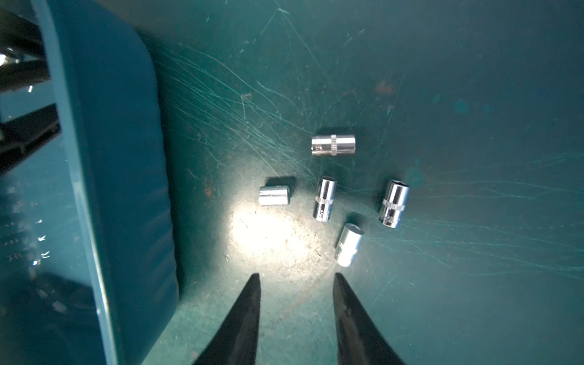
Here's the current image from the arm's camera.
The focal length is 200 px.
Query: what depth is the small shiny steel socket at <396, 193> at
Answer in cm. Number only.
Result: 12.4
Query: Based on the wrist camera, what up or down move of the end effector aligns it with the small shiny steel socket at <396, 193>? Answer in cm. Number only. Use signs: + is down.
Result: -2.4
Query: is the small shiny steel socket at <396, 193> on the gripper's right side
Result: yes
